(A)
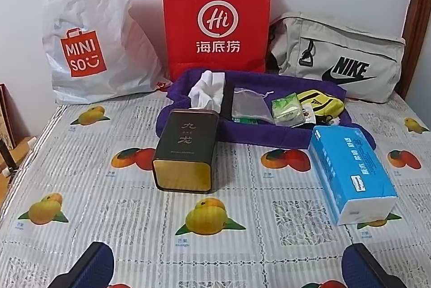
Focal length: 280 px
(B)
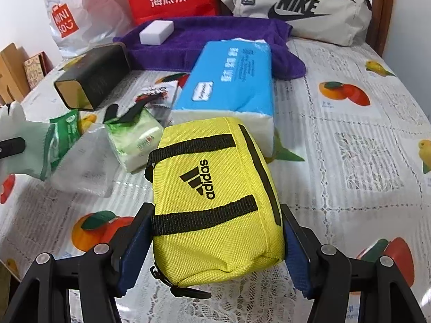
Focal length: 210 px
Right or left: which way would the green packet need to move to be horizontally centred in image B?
right

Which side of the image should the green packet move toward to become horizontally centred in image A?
left

